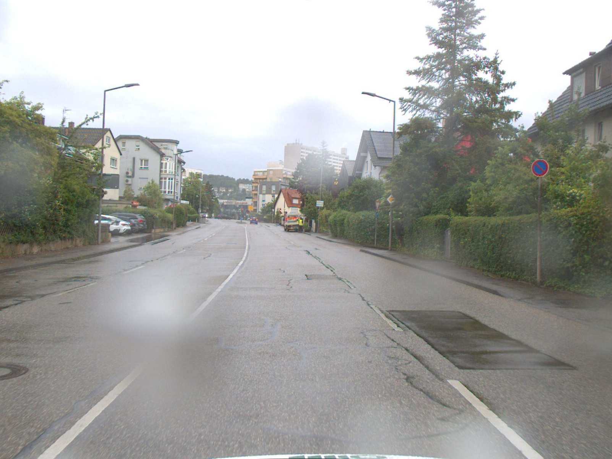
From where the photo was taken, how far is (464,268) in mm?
21081

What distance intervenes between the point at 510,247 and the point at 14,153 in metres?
16.4

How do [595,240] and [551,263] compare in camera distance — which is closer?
[595,240]

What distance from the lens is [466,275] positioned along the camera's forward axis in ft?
58.0

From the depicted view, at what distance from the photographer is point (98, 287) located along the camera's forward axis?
14570 millimetres

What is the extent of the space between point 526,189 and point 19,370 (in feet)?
49.1

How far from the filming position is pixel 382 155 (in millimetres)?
63615

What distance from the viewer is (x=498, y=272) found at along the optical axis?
19.2 meters

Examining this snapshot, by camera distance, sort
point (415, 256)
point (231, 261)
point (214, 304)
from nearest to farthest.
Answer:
1. point (214, 304)
2. point (231, 261)
3. point (415, 256)

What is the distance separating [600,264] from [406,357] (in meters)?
8.40

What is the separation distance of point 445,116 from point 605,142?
37.2 ft

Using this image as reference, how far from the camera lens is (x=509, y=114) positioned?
31.7m

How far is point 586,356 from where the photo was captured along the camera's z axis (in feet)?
24.7

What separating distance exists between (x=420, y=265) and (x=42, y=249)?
1577 cm

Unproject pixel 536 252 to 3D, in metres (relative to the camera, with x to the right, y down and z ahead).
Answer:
(5.89, 0.56, 15.75)

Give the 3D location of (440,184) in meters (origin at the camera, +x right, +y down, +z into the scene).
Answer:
(6.77, -2.16, 31.14)

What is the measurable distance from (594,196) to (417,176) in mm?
16390

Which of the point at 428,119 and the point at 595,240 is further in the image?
the point at 428,119

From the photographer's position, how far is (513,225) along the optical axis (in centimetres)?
1698

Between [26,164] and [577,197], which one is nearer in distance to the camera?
[577,197]

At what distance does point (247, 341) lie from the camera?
27.0 feet

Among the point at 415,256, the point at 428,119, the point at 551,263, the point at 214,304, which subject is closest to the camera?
the point at 214,304

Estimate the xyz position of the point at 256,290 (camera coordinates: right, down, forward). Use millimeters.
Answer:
(-1158, 1376, 14505)
